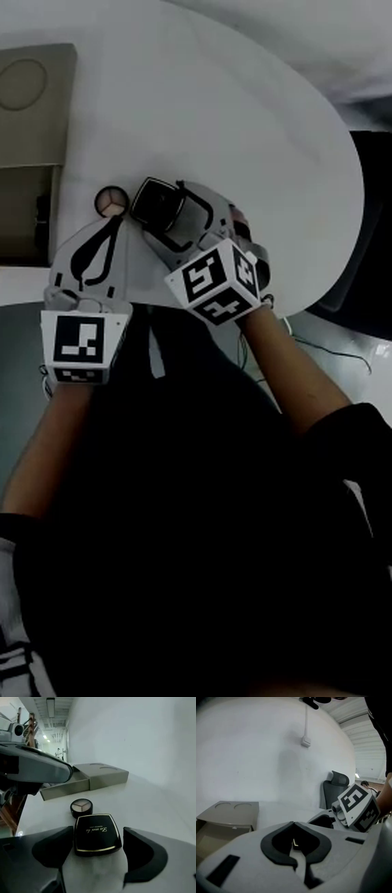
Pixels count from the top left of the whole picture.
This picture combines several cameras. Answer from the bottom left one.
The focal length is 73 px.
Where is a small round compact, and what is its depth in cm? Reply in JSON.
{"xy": [81, 806], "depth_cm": 14.7}
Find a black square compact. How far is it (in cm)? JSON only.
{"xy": [94, 837], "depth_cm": 9.7}
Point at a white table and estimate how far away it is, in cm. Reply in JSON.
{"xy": [155, 795], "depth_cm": 23.0}
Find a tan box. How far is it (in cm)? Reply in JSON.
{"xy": [87, 778], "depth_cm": 23.4}
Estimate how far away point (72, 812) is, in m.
0.14
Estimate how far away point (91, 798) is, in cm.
20.6
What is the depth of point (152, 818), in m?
0.14
